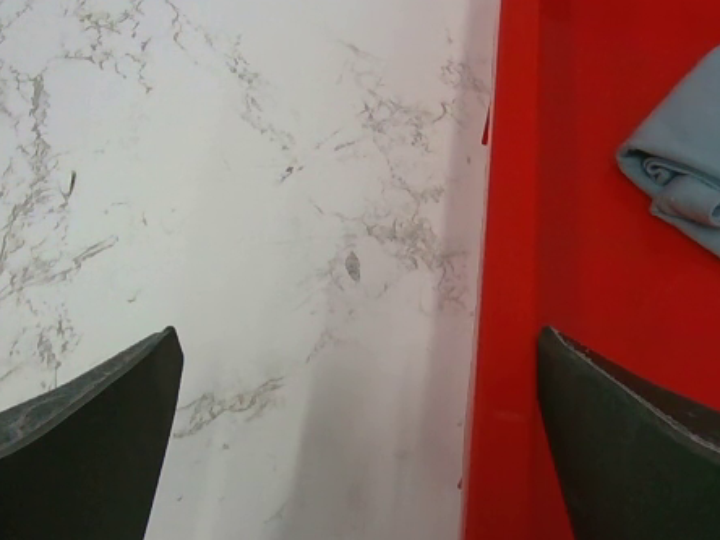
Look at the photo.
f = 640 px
(1) The surface at (639, 169) — depth (m)? Return JSON.
Solution: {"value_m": 0.265}
(2) What's the length of the vector from the surface at (198, 216) to the surface at (221, 279) (m)? Return JSON.
Solution: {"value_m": 0.033}
(3) How far away does the surface at (706, 239) sit from the point where this was shot (m)? Return JSON.
Solution: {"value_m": 0.247}
(4) What's the depth of the surface at (184, 55) in this frame (m)? Return JSON.
Solution: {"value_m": 0.312}
(5) How far is the surface at (639, 169) located from the surface at (501, 359) (m)? Return JSON.
Solution: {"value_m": 0.160}
(6) What is the Euclidean distance between the surface at (184, 55) and the surface at (312, 271) (m)? Return JSON.
Solution: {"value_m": 0.142}
(7) what is distance of the surface at (221, 279) to the camera
Answer in m. Return JSON.
Solution: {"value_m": 0.245}
(8) If I'm looking through this camera, how far away is the surface at (312, 271) (m)? Return JSON.
Solution: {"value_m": 0.248}
